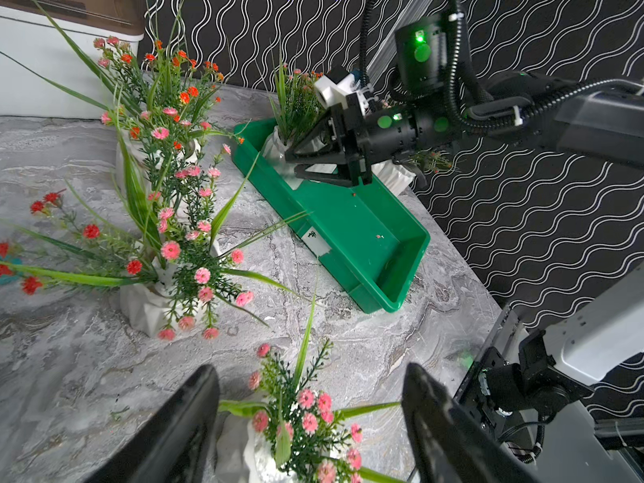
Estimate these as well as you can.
1. How much farther away does point 506,184 sit than point 100,389?
around 45.0 cm
2. Find the distance between point 102,167 and the camera.
around 33.7 cm
3. Compute the depth of point 201,360 in camera coordinates.
around 29.3 cm
4. So how far away from us is point 96,387 in this picture?
around 23.8 cm
5. Estimate depth: point 189,46.
around 51.5 cm
